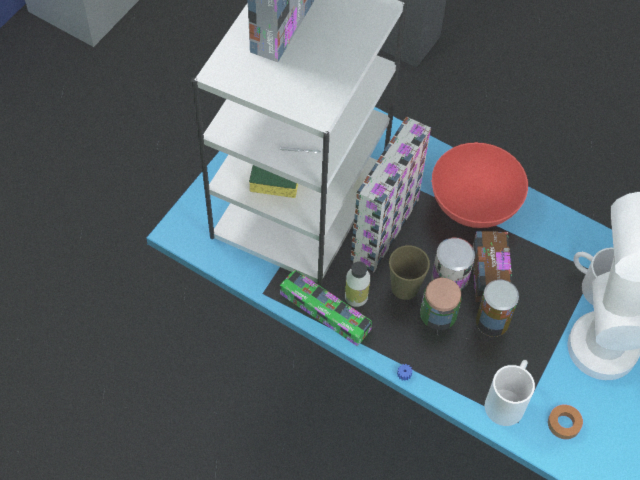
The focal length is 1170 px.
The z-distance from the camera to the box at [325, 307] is 7.5 feet.
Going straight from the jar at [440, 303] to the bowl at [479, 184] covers 1.2 feet.
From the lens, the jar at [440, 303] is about 7.3 feet away.
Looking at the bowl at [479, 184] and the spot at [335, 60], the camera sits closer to the spot at [335, 60].
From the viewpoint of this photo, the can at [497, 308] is 7.2 feet away.
